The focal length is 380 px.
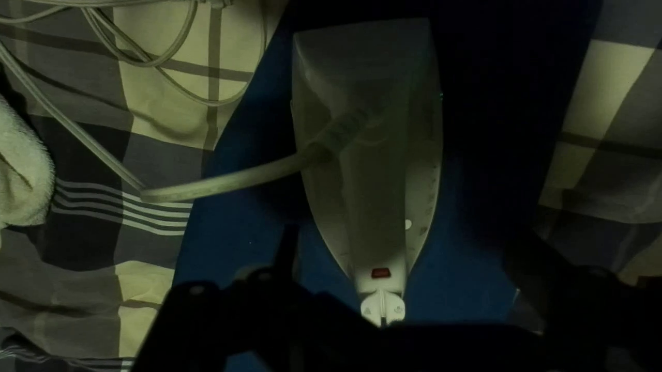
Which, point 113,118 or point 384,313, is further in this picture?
point 113,118

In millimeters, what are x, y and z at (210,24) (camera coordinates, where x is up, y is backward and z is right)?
(129, -297, -96)

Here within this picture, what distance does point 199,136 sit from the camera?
0.342m

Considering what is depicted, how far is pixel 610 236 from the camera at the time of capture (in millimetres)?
363

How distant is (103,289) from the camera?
41.3 centimetres

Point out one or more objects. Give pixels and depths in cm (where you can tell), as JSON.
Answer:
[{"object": "red window", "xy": [381, 273]}, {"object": "cord", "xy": [232, 182]}, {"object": "white dial", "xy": [383, 305], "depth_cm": 22.2}, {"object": "iron", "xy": [373, 176], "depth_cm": 19.1}]

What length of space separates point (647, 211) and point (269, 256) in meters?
0.357

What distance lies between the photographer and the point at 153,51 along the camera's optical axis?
30.8cm

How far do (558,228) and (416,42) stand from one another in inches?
9.83

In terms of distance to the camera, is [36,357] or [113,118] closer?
[113,118]

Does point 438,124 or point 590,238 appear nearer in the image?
point 438,124

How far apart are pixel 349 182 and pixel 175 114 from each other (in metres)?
0.213

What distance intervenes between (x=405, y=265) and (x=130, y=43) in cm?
27.0

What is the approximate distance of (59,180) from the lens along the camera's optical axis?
0.363 m

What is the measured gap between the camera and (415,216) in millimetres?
288

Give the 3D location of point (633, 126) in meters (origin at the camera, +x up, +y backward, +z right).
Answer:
(0.051, -0.312, 0.247)

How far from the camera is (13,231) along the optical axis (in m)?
0.385

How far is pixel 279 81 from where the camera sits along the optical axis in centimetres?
30.7
